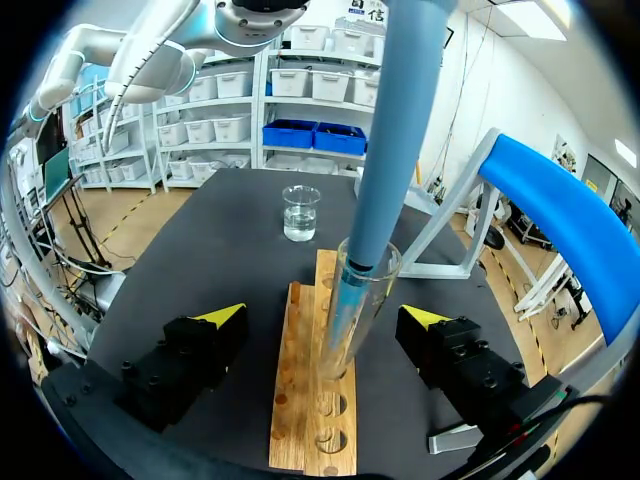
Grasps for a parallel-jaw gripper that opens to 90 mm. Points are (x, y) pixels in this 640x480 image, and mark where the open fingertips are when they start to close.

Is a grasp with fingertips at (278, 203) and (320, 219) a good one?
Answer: Yes

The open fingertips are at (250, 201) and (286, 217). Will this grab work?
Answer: No

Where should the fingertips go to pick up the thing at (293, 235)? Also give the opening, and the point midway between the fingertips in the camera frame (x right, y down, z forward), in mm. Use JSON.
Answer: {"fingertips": [[276, 209], [323, 211]], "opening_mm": 84, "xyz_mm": [-43, -41, 369]}

